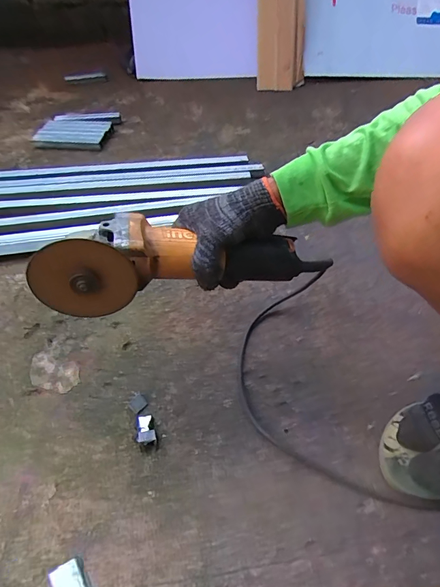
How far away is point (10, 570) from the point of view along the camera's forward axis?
37.6 cm

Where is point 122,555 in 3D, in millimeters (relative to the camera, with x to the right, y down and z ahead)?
(-99, 265, 385)

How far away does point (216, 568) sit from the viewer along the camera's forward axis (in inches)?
14.87

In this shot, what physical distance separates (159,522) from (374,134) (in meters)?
0.454

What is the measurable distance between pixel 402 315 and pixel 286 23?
85.6 cm

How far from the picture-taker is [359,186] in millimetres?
389

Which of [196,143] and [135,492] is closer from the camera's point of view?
[135,492]

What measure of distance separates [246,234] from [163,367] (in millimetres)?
225

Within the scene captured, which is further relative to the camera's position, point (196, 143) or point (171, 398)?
point (196, 143)

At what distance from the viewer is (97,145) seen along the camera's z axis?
0.874 m

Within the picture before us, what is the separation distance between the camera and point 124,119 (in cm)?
96.0

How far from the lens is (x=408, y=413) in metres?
0.448

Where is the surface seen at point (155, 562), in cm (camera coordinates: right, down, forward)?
(-6.5, 26.9, 38.1)

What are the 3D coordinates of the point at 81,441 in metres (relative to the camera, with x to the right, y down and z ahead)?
(-0.167, 0.179, 0.459)

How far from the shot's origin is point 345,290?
1.966ft

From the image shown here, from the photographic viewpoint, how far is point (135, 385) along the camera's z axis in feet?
1.657

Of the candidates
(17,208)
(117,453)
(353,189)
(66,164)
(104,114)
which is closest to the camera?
(353,189)

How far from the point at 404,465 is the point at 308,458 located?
0.340 ft

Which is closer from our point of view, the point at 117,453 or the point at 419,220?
the point at 419,220

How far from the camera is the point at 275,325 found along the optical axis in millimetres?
560

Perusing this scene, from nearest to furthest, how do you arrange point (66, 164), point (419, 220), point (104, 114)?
point (419, 220)
point (66, 164)
point (104, 114)

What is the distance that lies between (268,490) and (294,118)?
0.918 m

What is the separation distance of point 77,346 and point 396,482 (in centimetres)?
43.6
